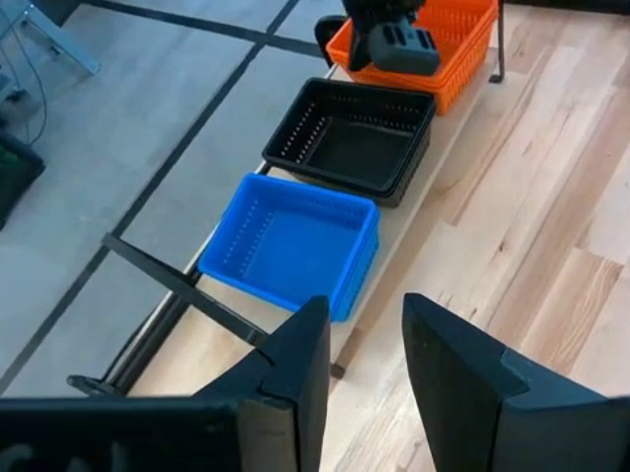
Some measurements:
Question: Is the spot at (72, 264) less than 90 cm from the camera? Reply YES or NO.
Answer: NO

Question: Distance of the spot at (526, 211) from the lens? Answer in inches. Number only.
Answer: 17.2

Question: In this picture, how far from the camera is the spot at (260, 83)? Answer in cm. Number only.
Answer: 209.8

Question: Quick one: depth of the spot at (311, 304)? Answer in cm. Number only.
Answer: 9.7

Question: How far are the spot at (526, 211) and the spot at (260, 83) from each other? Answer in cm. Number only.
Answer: 187.6

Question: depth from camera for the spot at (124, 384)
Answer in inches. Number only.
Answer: 20.9

